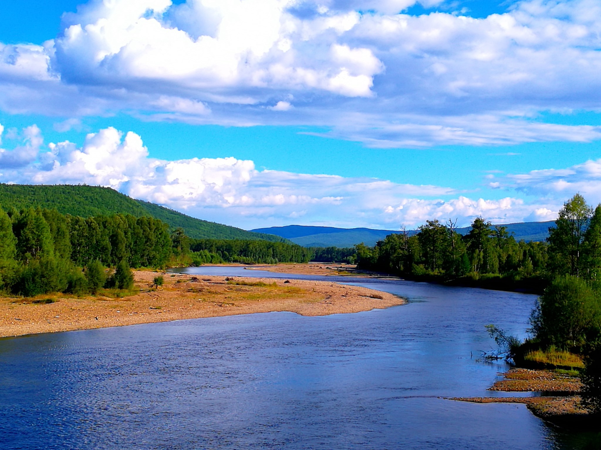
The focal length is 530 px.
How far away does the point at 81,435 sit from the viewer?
19.1 meters

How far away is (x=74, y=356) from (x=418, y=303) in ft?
147

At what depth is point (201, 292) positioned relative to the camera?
69.2 meters

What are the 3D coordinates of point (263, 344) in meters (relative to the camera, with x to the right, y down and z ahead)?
(-2.49, 8.13, 36.00)

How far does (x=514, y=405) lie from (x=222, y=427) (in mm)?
12628

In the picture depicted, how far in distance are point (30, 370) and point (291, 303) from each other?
37985mm

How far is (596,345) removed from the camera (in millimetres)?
20234

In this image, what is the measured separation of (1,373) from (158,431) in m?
11.7

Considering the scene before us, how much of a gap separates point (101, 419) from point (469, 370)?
63.0 ft

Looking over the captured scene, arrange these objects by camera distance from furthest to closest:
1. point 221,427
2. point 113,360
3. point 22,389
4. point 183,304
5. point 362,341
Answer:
point 183,304, point 362,341, point 113,360, point 22,389, point 221,427

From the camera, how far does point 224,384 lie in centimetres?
2572

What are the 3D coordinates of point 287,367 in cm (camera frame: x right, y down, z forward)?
(-74, 791, 2923)

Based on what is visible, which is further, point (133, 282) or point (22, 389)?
point (133, 282)

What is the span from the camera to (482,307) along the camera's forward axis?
62781mm

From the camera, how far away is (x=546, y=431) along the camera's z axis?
19.9 m

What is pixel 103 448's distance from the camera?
17953mm

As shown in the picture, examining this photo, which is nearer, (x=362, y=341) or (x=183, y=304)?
(x=362, y=341)

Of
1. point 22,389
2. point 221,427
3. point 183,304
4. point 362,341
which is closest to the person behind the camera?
point 221,427

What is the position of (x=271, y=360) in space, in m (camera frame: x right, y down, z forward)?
(-1.70, 7.95, 31.03)

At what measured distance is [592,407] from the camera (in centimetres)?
1970

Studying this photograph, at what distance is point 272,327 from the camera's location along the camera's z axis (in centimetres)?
4412

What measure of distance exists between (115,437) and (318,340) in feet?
67.9

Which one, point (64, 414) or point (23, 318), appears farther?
point (23, 318)
